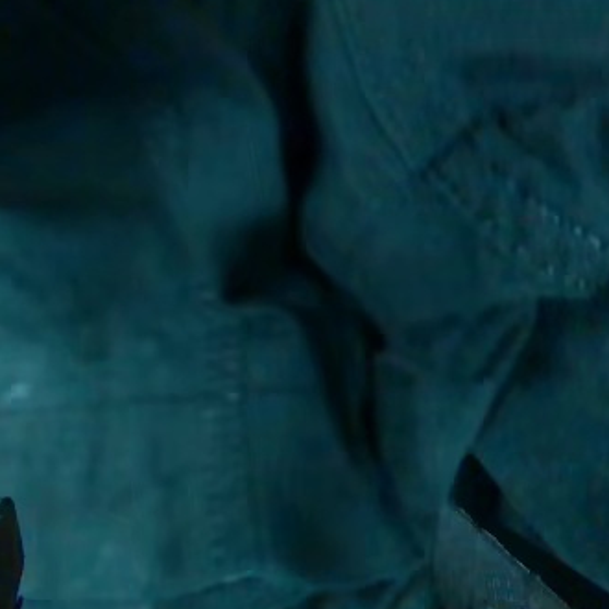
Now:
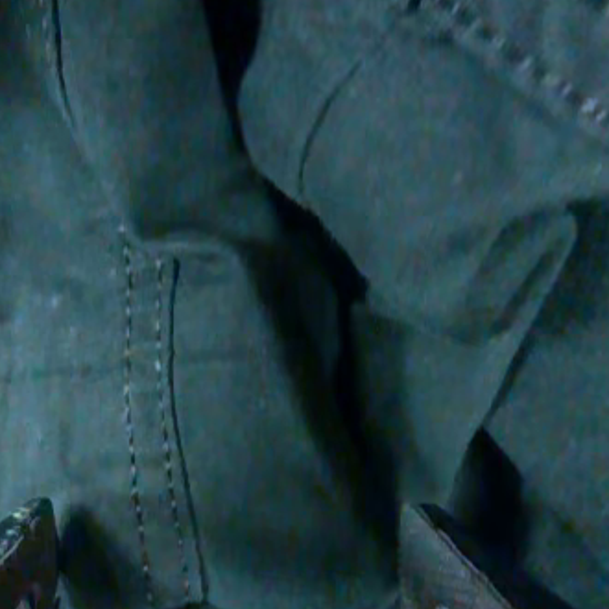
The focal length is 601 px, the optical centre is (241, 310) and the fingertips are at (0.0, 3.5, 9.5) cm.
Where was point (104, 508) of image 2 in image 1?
[183, 504]
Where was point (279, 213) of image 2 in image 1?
[325, 290]
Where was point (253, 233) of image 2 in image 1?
[307, 303]
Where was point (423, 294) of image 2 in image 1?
[427, 351]
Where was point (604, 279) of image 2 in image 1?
[557, 346]
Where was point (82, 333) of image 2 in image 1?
[169, 370]
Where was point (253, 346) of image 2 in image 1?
[305, 383]
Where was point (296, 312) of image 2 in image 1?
[329, 360]
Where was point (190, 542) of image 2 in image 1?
[251, 530]
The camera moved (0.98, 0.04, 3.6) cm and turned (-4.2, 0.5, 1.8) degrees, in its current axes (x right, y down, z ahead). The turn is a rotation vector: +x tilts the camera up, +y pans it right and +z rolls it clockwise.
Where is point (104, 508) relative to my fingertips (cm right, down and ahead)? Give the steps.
Same point in image 1: (183, 504)
Lens distortion: small
Without the rotation = (183, 504) rotated by (4.2, -0.5, -1.8) degrees = (184, 458)
Shift in x = 184 - 104 = 80 px
Pixels from centre = 184 - 241 = -57 px
Depth = (focal length × move right - pixels from centre × move ahead) / shift = (601 × 0.98 - (-57) × 3.6) / 80 = (588.98 - (-205.2)) / 80 = 794.18 / 80 = 9.9 cm
Right of the camera = (x - centre x) × depth / focal length = (104 - 241) × 9.9 / 601 = -2.3 cm
Down from the camera = (y - centre y) × depth / focal length = (508 - 310) × 9.9 / 601 = 3.3 cm
Offset = (right, down, depth) - fingertips = (-2.3, 3.3, 9.9) - (0.0, 3.5, 9.5) = (-2.3, -0.2, 0.4) cm
Between the fingers? maybe
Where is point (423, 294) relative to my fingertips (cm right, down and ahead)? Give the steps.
Same point in image 1: (427, 351)
Lens distortion: small
Without the rotation = (427, 351) rotated by (4.2, -0.5, -1.8) degrees = (421, 301)
Shift in y = 301 - 294 = 7 px, too small to triangulate
Depth by eye ≈ 7.8 cm
Right of the camera = (x - centre x) × depth / focal length = (423 - 241) × 7.8 / 601 = 2.4 cm
Down from the camera = (y - centre y) × depth / focal length = (294 - 310) × 7.8 / 601 = -0.2 cm
Offset = (right, down, depth) - fingertips = (2.4, -0.2, 7.8) - (0.0, 3.5, 9.5) = (2.4, -3.7, -1.7) cm
Between the fingers? no
